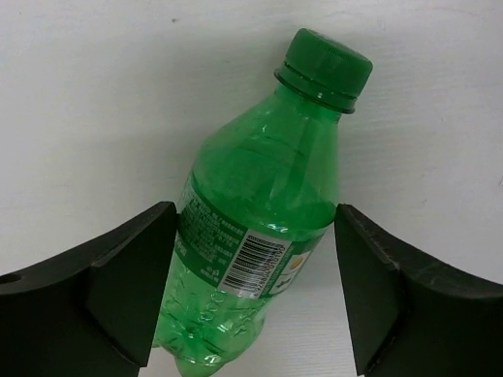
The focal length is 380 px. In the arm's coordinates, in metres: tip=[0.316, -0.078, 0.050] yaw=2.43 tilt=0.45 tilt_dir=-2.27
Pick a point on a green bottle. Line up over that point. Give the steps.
Green bottle: at (257, 208)
Where the gripper would land: (254, 212)
Offset right in the image ≈ 0.003 m
Offset up in the image ≈ 0.013 m
Image right, in the arm's axes = (cos(yaw), sin(yaw)) = (cos(2.43), sin(2.43)) = (-0.757, 0.653)
Image up, in the arm's axes = (-sin(yaw), cos(yaw)) = (-0.653, -0.757)
Move = offset right × image right + offset up × image up = 0.003 × (-0.757, 0.653) + 0.013 × (-0.653, -0.757) = (-0.011, -0.008) m
Target = tip + move = (0.316, -0.078) + (-0.011, -0.008) = (0.305, -0.086) m
Distance to move = √((-0.011)² + (-0.008)²) = 0.014 m
Lined up already (within 0.02 m)? 0.014 < 0.02, so yes
